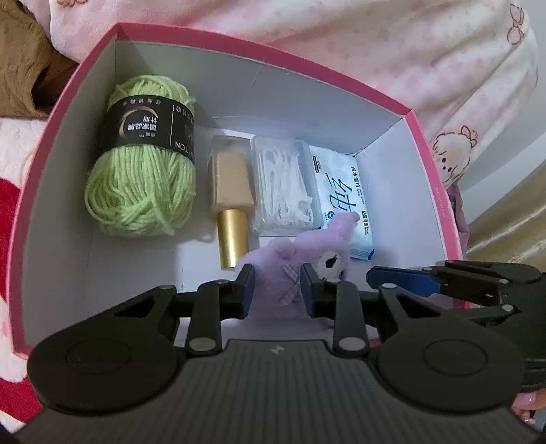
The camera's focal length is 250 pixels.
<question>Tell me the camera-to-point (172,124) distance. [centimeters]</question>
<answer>15.2cm.</answer>
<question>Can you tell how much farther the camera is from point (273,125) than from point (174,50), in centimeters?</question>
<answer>9.7cm.</answer>
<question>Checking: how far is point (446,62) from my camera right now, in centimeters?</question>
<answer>20.2cm.</answer>
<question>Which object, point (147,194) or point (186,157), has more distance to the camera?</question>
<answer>Point (186,157).</answer>
